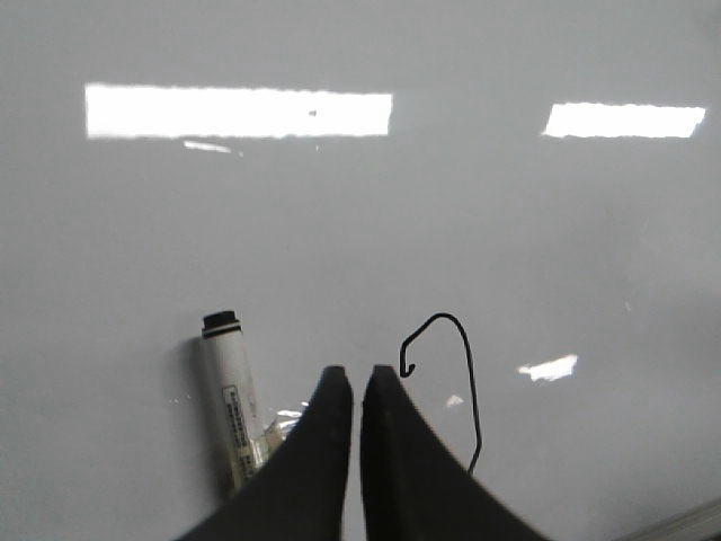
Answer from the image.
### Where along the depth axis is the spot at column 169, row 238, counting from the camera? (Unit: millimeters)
Approximately 246 mm.

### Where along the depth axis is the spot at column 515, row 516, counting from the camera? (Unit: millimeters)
Approximately 66 mm.

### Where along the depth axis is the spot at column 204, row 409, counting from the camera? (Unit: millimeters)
Approximately 238 mm.

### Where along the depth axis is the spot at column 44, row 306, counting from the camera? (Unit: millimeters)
Approximately 221 mm.

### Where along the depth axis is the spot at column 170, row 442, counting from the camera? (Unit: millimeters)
Approximately 229 mm.

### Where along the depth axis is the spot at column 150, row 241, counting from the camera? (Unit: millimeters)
Approximately 243 mm.

